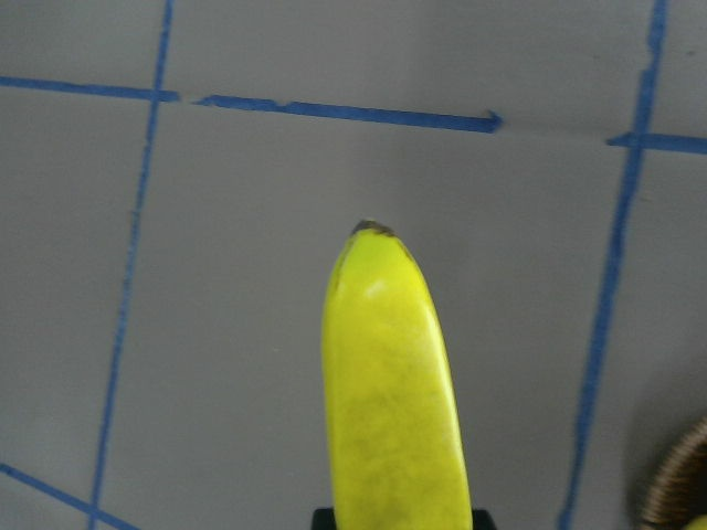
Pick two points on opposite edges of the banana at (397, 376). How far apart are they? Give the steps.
Physical span: about 3.3 cm
Edges: (323, 384), (449, 372)
Apparent span = sqrt((449 - 323)^2 + (384 - 372)^2) = 127 px
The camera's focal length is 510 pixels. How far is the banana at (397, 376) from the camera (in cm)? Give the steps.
Depth = focal length * physical span / apparent span = 510 * 3.3 / 127 = 13.3 cm
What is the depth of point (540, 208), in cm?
35.2
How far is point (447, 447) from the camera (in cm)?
12.5
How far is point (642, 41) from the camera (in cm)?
33.1
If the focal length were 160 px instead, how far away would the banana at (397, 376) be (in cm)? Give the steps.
Depth = focal length * physical span / apparent span = 160 * 3.3 / 127 = 4.2 cm
